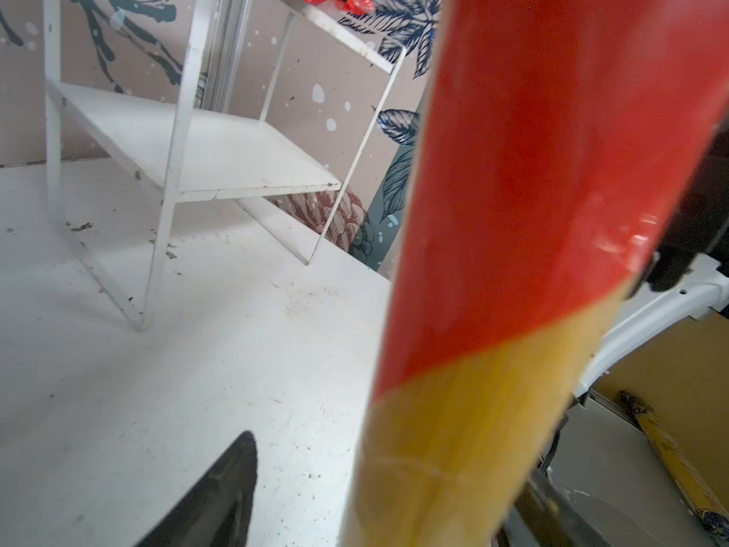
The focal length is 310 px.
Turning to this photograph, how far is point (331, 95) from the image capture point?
0.64 meters

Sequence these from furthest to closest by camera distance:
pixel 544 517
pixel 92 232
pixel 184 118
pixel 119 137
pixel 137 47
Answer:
pixel 137 47 → pixel 92 232 → pixel 119 137 → pixel 184 118 → pixel 544 517

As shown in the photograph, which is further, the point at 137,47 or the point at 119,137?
the point at 137,47

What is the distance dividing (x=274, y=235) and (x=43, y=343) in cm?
36.1

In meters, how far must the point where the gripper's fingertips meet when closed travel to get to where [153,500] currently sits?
0.25

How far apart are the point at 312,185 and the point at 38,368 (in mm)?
330

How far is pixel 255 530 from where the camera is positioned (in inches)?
10.24

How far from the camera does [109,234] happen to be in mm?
417

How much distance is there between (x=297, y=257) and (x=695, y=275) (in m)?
0.55

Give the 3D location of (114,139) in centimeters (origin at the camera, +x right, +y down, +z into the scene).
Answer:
(-23.2, -11.6, 28.5)

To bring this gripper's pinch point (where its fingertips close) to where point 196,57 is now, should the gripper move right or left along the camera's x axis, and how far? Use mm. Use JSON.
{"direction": "left", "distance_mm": 120}

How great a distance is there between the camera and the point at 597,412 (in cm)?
65.8

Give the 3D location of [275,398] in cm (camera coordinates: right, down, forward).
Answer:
(-10.2, 13.3, 35.5)

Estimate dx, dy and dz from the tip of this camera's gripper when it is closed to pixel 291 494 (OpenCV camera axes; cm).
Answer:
(-6.8, 14.3, 19.7)

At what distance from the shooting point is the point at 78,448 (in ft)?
0.81

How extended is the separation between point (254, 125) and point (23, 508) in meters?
0.48

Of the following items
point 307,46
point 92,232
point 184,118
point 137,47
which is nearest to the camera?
point 184,118

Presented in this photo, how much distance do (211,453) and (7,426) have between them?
0.15 m

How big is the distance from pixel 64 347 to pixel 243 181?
0.736 ft

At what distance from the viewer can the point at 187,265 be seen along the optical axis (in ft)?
1.44

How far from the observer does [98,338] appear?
31.5cm

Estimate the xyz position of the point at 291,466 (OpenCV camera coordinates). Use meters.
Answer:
(-0.072, 0.178, 0.310)

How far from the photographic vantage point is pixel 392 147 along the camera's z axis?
0.65 metres

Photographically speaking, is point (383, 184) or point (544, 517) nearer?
point (544, 517)

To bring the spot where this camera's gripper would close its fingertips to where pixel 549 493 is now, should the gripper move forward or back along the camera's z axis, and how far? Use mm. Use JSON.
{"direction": "back", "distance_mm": 27}

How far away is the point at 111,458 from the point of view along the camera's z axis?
0.826 feet

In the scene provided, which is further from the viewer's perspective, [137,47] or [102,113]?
[137,47]
